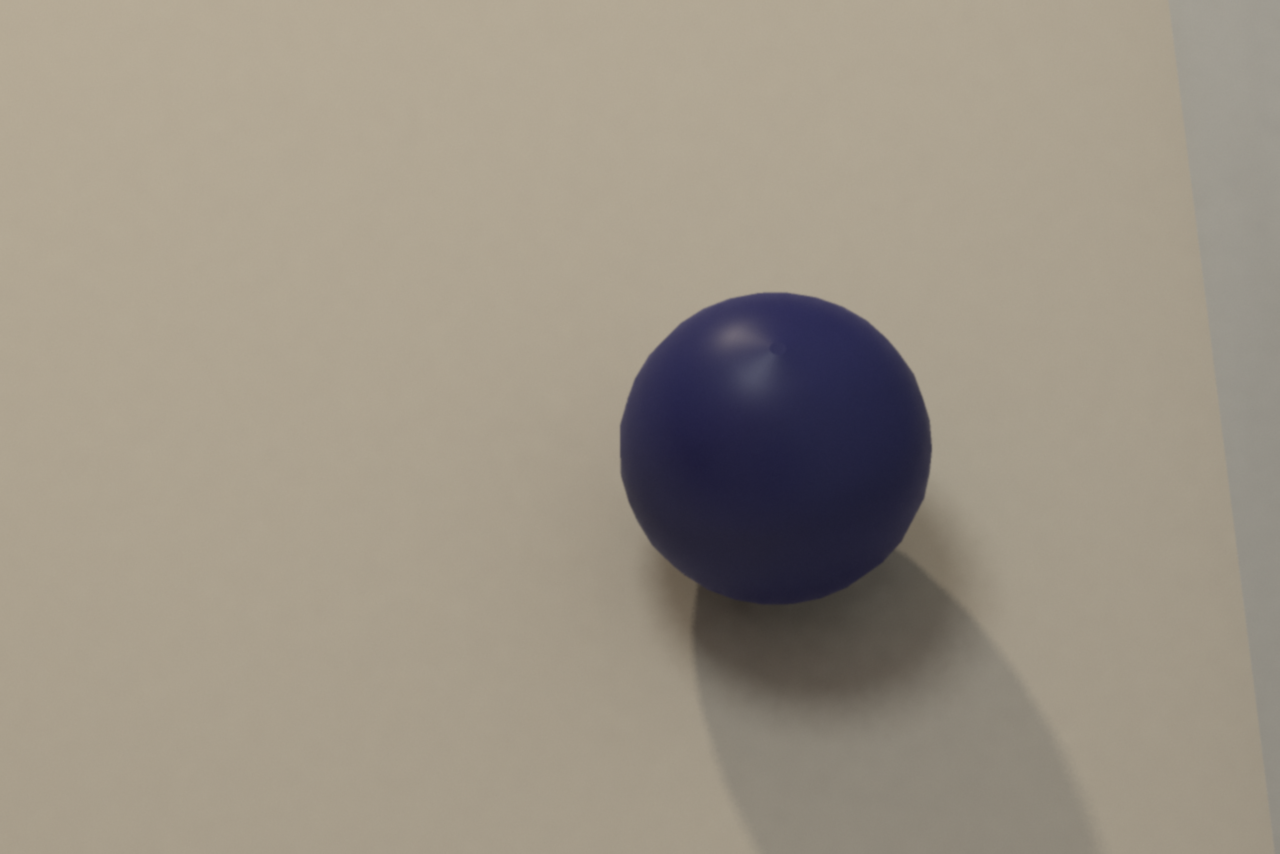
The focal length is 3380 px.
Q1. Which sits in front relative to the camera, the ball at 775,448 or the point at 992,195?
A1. I'd say the ball at 775,448.

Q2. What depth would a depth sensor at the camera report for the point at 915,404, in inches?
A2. The point at 915,404 sits about 19.9 inches away.

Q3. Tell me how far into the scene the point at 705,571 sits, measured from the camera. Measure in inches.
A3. It's roughly 19.8 inches from the lens.

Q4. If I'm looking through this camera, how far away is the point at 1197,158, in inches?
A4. I'd say 22.5 inches.

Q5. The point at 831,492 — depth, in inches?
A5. The depth is 19.4 inches.

